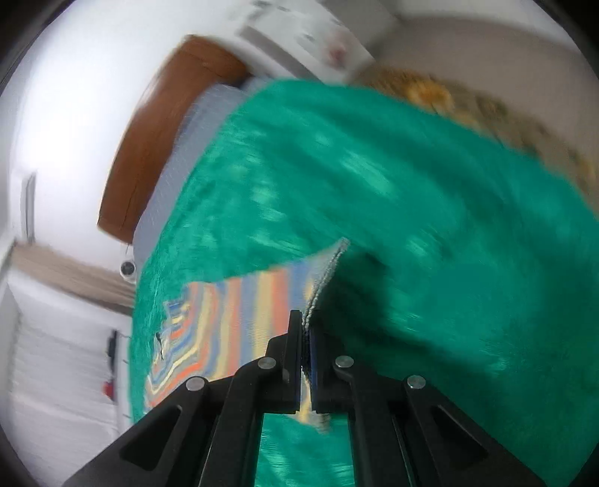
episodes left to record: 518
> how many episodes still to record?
518 episodes
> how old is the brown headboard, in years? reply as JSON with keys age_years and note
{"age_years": null, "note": "can't tell the headboard's age from a photo"}
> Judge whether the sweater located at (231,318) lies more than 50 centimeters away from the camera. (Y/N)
N
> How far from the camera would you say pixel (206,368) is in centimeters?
About 24.0 centimeters
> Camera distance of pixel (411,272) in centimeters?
About 11.3 centimeters
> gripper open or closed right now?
Closed, fingertips together
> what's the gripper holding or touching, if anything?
It's pinching the edge of a multicolored striped knit item.
